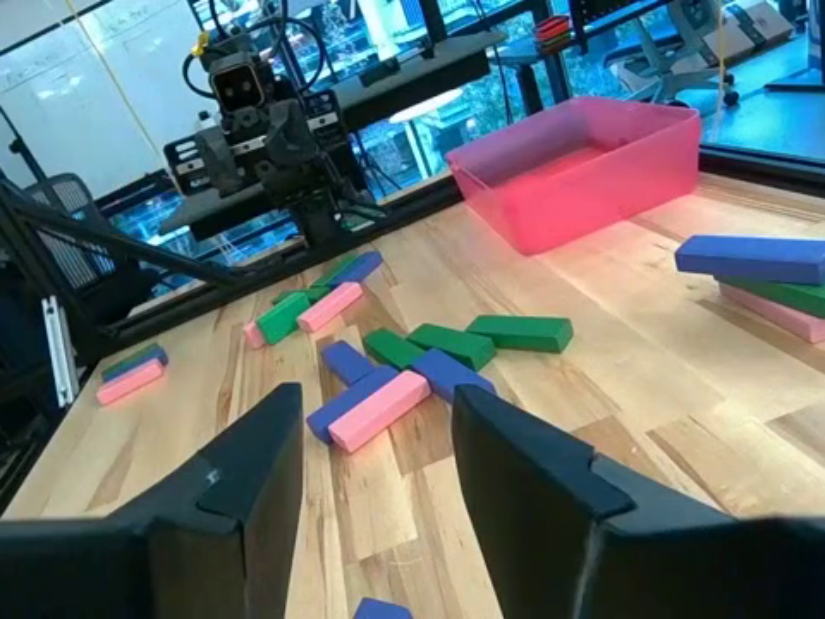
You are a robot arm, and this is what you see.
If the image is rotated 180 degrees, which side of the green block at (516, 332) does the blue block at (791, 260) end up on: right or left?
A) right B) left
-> B
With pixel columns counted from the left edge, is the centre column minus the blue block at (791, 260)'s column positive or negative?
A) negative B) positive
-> A
